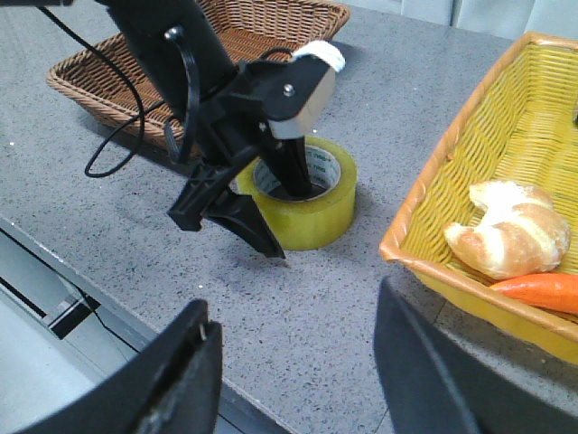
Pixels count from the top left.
Would a move to the left bring the gripper in line with the croissant near (520, 237)? True or false?
False
quick check: the carrot near (553, 291) left or right of the tool tip
Tell me briefly.
The carrot near (553, 291)? right.
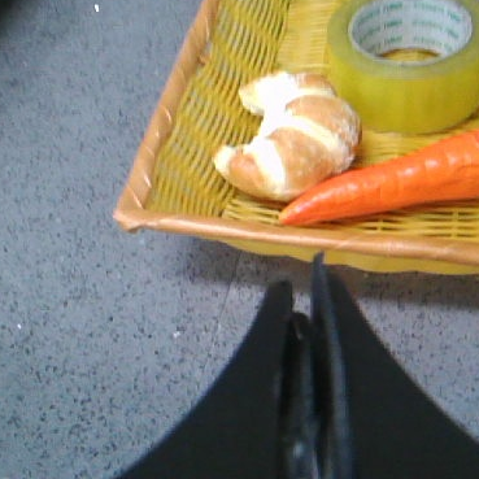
Would a move to the left bring the gripper in line with the orange carrot near (474, 164)? True or false?
False
quick check: the tape near (422, 95) left or right of the tool tip
Tell me briefly.
The tape near (422, 95)? right.
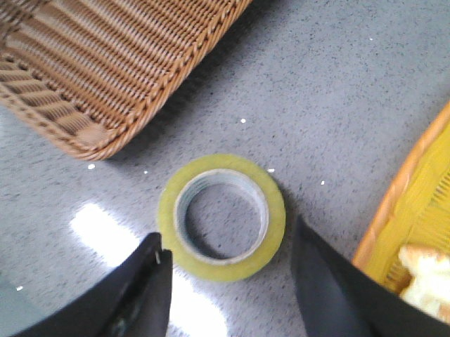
Would a move to the left bring the gripper in line with the tape near (214, 168)? True or false?
True
quick check: the yellow basket near (413, 214) left or right of the tool tip
Tell me briefly.
The yellow basket near (413, 214)? right.
